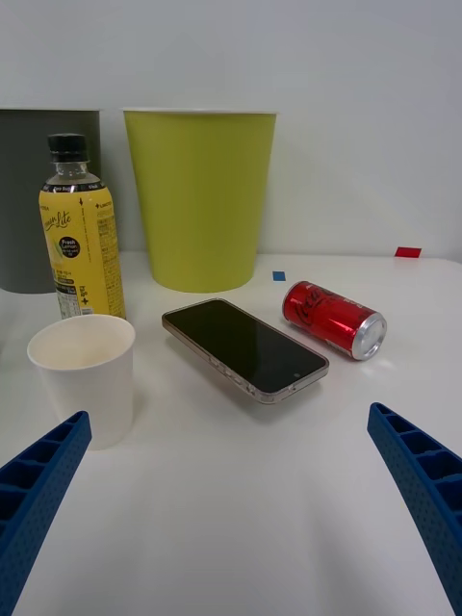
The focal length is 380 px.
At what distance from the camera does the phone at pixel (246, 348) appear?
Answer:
About 13.3 inches
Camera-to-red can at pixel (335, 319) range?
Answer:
About 15.2 inches
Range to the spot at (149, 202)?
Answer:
About 19.2 inches
